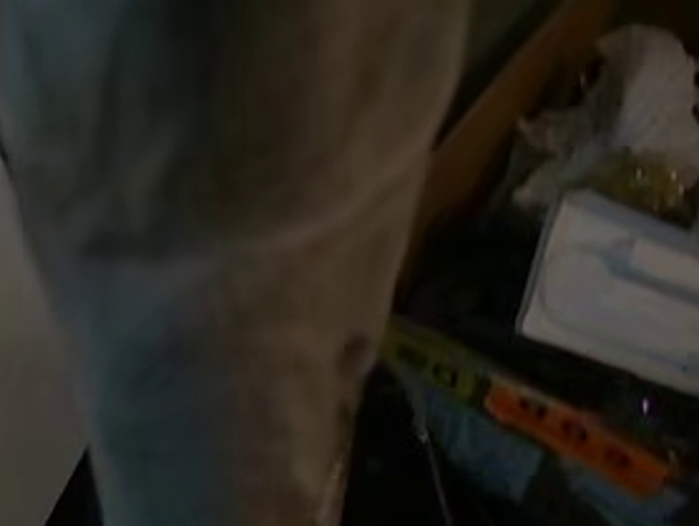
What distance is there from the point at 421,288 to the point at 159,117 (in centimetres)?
64.2

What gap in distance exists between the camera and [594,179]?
0.727 m

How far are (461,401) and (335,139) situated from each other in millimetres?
614

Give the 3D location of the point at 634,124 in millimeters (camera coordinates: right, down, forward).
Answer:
(198, -98, 748)

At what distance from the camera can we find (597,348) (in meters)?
0.649

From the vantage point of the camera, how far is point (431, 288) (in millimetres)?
691

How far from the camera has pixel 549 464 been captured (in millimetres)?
656

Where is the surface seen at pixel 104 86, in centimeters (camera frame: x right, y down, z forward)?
(-1.5, -1.1, 5.8)

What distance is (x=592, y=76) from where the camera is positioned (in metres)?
0.836

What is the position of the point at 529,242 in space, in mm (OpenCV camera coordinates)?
(119, -13, 712)

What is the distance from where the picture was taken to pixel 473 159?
2.529 feet

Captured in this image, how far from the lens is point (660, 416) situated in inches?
25.97

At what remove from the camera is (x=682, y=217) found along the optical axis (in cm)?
72.1

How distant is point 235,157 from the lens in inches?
2.39
